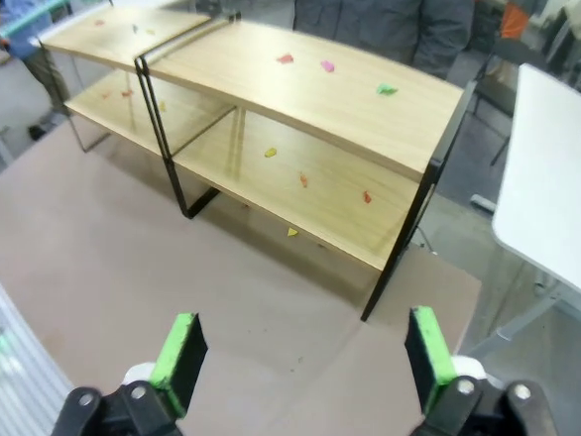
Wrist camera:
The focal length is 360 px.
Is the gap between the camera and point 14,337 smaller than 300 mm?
no
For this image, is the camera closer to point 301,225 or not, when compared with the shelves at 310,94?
no
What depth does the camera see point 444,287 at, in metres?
The camera is 0.624 m from point 444,287.
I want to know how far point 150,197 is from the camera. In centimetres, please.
74.9 cm.
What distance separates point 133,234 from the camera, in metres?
The camera is 0.689 m from point 133,234.
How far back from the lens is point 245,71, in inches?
I'd say 17.0 in.
